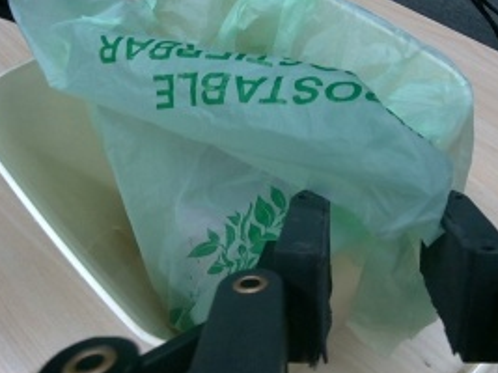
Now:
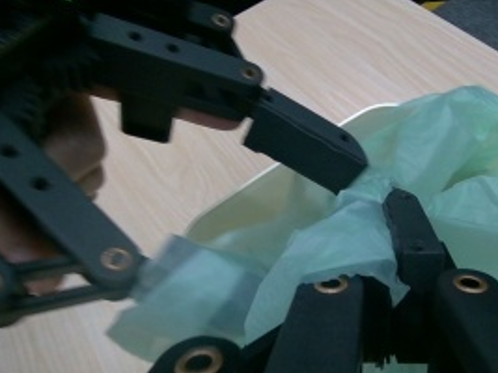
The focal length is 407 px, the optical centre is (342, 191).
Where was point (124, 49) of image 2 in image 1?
moved
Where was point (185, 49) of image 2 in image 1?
out of view
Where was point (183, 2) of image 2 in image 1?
moved
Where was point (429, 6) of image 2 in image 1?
hidden
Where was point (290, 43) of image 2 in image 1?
out of view
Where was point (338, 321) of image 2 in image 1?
on the gripper
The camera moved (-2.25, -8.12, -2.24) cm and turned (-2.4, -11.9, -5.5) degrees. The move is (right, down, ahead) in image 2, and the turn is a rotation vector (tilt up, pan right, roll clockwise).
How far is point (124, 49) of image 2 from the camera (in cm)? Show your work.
Same point in image 1: it moved, so can't triangulate
Estimated depth ~ 11.5 cm
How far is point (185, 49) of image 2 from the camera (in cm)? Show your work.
Same point in image 1: out of view, so can't triangulate
Estimated depth ~ 12.2 cm
